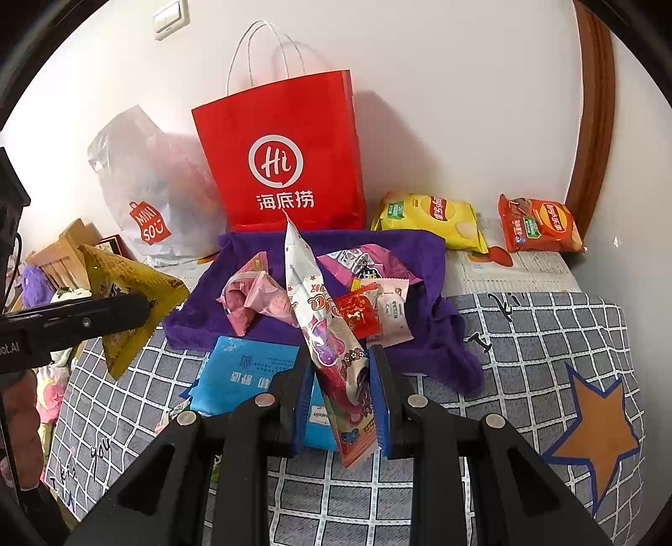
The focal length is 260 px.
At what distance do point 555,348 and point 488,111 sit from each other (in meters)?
0.39

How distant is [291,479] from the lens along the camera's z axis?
7.40 inches

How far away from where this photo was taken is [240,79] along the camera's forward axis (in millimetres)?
321

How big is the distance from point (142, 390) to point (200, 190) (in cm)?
34.3

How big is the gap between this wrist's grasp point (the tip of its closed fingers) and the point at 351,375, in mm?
24

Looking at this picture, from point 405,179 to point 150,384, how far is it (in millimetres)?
532

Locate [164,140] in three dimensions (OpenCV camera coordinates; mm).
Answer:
(-304, -251, 314)

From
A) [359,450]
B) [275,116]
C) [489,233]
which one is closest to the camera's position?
[359,450]

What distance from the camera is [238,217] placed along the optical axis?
414 mm

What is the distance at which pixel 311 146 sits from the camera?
1.016ft

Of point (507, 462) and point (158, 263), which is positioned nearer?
point (507, 462)

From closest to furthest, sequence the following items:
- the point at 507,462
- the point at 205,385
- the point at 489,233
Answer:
the point at 507,462
the point at 205,385
the point at 489,233

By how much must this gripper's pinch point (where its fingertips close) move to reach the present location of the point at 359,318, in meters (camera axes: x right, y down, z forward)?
(0.016, -0.006, 0.115)

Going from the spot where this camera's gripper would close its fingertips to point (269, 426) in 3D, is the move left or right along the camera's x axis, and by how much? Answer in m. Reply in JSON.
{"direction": "left", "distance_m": 0.023}

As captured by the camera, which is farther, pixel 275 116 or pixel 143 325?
pixel 275 116

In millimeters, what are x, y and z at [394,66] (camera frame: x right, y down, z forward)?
(85, -353, 297)

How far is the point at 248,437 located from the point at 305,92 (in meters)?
0.34

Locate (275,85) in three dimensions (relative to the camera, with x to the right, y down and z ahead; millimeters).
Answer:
(-83, -254, 247)

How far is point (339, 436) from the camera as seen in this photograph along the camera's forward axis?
0.10 metres

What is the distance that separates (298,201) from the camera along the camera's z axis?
0.38m

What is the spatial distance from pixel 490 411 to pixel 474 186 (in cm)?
39.9

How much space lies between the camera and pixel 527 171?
1.232ft

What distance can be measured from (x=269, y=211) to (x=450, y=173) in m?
0.33

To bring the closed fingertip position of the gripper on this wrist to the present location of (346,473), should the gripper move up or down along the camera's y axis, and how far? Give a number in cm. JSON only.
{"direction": "down", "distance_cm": 13.3}

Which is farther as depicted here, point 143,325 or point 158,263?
point 158,263

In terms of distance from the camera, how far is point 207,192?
1.329 ft

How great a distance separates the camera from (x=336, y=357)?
106 millimetres
